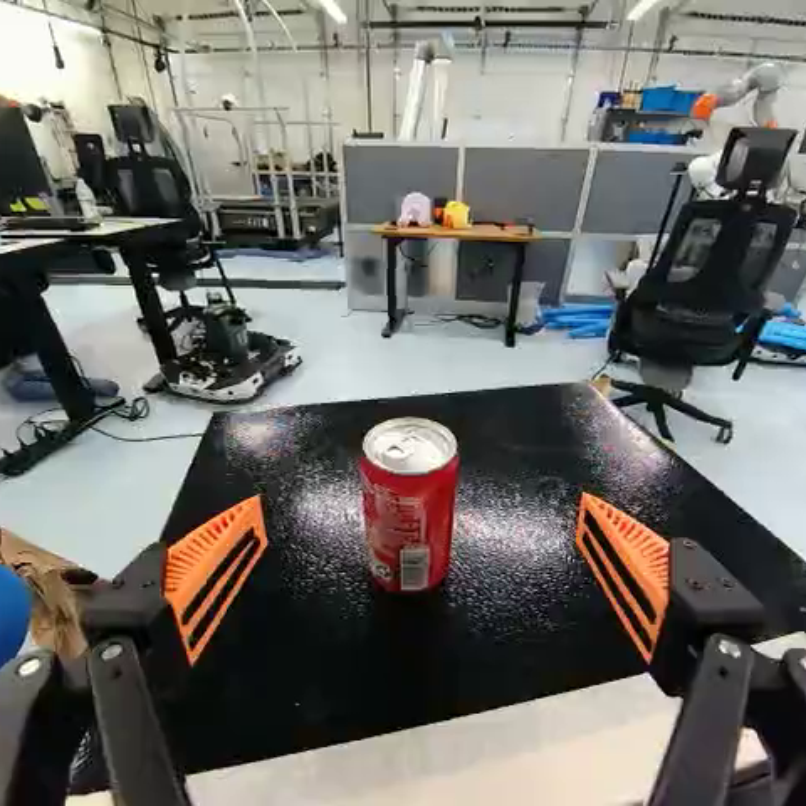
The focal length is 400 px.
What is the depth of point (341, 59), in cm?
576.4
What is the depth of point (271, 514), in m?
0.32
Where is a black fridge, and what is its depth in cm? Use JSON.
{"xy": [318, 647], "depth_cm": 23.7}
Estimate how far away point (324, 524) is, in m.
0.32
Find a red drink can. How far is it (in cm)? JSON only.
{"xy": [408, 504], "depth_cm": 22.0}
